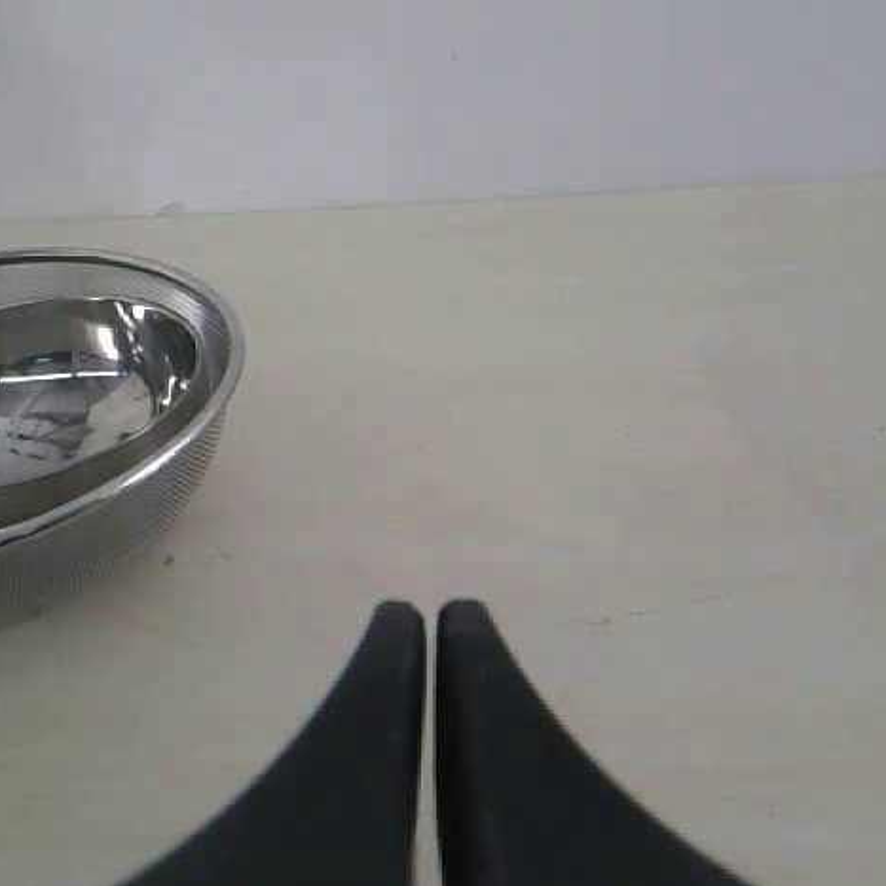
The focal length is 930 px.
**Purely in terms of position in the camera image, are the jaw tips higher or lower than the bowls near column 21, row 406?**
lower

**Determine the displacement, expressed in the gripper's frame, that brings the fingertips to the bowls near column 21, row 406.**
left by 7.0 in, down by 2.6 in and forward by 11.0 in

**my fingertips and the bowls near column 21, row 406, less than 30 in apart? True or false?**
true

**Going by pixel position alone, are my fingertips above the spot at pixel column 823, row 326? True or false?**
false

